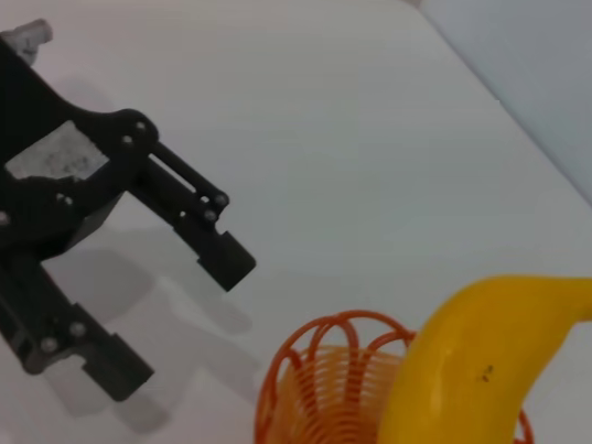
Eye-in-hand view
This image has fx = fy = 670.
Q: What's the distance from my viewpoint to the spot at pixel column 402, row 74?
[A] 75.1 cm
[B] 107.2 cm
[C] 153.1 cm
[D] 52.6 cm
A: [D]
Q: Does the spot at pixel column 361, row 173 or the spot at pixel column 275, row 252 sit farther from the camera?
[A] the spot at pixel column 361, row 173
[B] the spot at pixel column 275, row 252
A: [A]
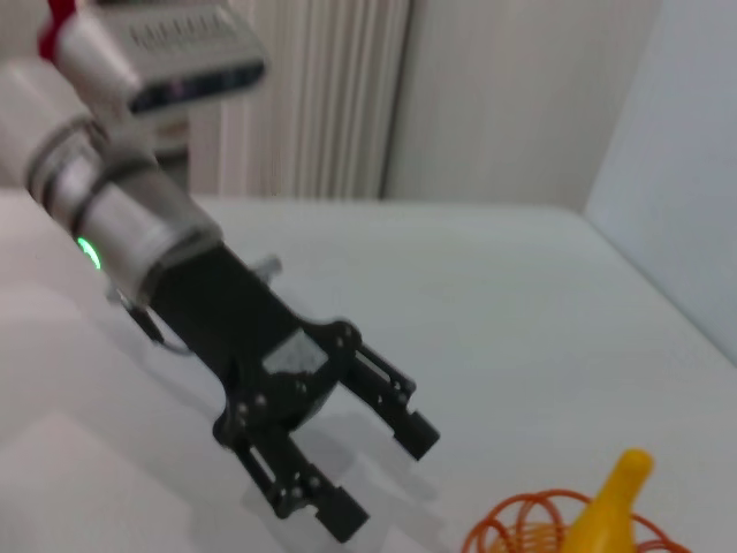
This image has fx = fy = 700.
Q: What's the distance from my viewpoint to the spot at pixel column 660, row 319?
[A] 58.6 cm
[B] 34.9 cm
A: [A]
Q: Does the spot at pixel column 314, row 68 or the spot at pixel column 419, row 332 sit farther from the camera?
[A] the spot at pixel column 314, row 68
[B] the spot at pixel column 419, row 332
A: [A]
